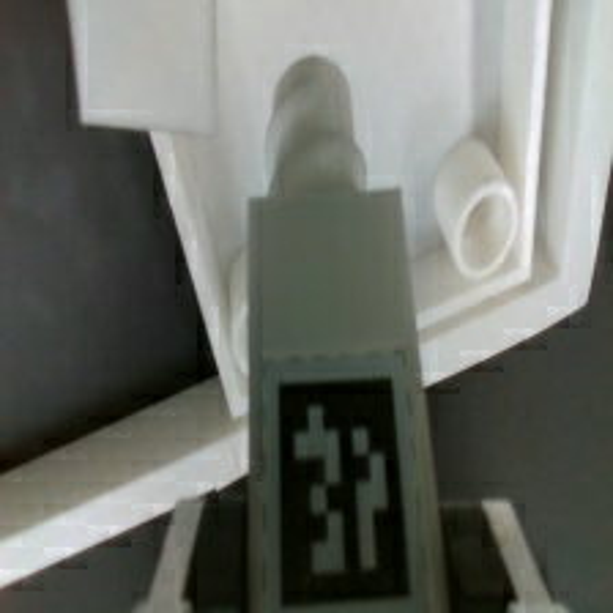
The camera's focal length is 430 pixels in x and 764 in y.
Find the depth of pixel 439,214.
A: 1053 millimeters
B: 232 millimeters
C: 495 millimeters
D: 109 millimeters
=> B: 232 millimeters
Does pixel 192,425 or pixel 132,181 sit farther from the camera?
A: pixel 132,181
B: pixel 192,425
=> B: pixel 192,425
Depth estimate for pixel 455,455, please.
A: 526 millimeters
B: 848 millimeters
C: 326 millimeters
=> C: 326 millimeters
